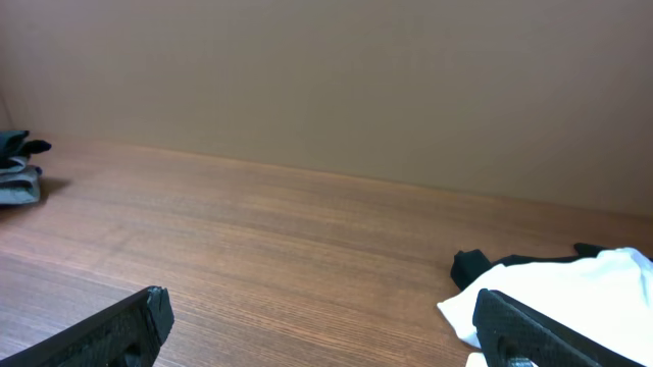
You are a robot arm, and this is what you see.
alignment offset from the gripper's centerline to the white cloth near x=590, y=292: 26.6 centimetres right, 16.5 centimetres down.
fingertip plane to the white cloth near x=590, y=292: 18.3 centimetres.
